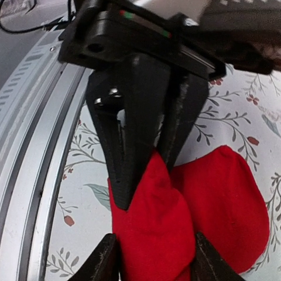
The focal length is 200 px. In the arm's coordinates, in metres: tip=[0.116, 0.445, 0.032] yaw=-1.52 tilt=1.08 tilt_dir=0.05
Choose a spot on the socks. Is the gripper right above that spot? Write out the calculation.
Socks: pixel (226, 199)
Going straight down, the gripper lands at: (153, 241)
Offset right in the picture ≈ 0.044 m
Offset up in the picture ≈ 0.023 m
Picture right, in the arm's axes = (cos(yaw), sin(yaw)) = (cos(-1.52), sin(-1.52)) = (0.051, -0.999)
Picture up, in the arm's axes = (-sin(yaw), cos(yaw)) = (0.999, 0.051)
Move = offset right × picture right + offset up × picture up = 0.044 × (0.051, -0.999) + 0.023 × (0.999, 0.051) = (0.025, -0.043) m
New position = tip + move = (0.116, 0.445) + (0.025, -0.043) = (0.141, 0.402) m
Distance to move = √(0.025² + (-0.043)²) = 0.050 m
Lined up (within 0.02 m)? 0.050 ≥ 0.02, so no
